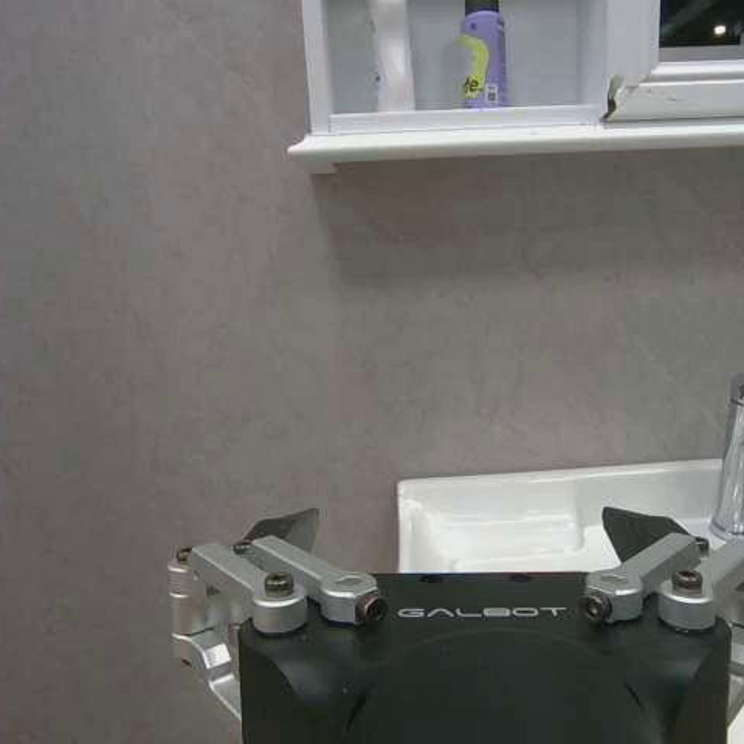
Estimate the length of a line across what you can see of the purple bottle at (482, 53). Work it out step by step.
Real size ≈ 3.8 cm
Opposite edges: (467, 54), (506, 53)
Size in pixels = √((506 − 467)² + (54 − 53)²) = 39 px
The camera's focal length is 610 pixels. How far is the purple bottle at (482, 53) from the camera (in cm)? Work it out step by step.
Distance from the camera = focal length × real size / size in pixels = 610 × 3.8 / 39 = 59.4 cm
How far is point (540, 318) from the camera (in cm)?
70.7
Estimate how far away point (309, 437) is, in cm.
72.8
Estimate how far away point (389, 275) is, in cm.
68.8
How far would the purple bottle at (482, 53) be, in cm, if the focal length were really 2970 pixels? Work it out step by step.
Distance from the camera = focal length × real size / size in pixels = 2970 × 3.8 / 39 = 289.4 cm
